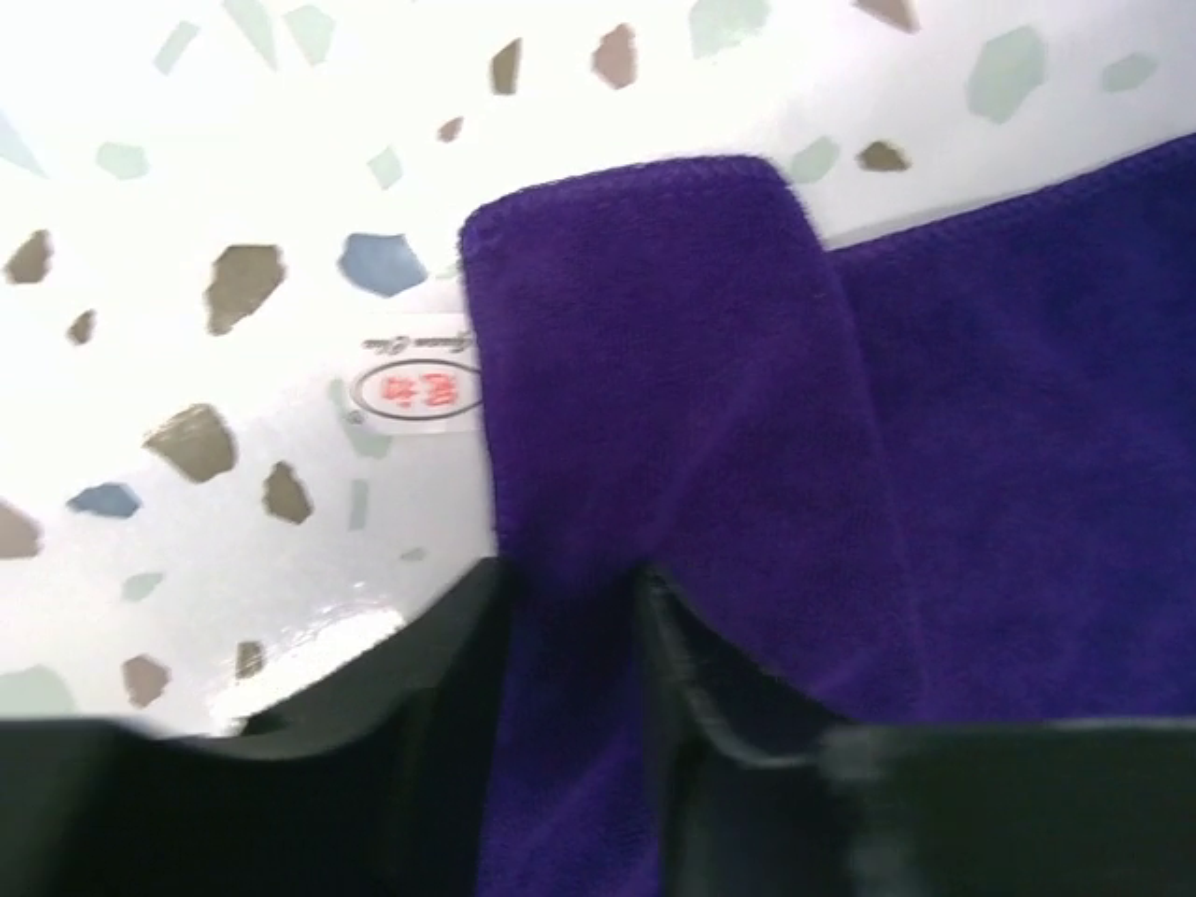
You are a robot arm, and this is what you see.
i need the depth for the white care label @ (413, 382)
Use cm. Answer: The camera is 14cm from the white care label @ (413, 382).
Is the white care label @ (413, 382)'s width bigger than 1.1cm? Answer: yes
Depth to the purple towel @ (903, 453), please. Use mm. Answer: Estimated at 155mm.
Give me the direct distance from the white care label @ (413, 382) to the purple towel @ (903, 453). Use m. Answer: Straight line: 0.10m.
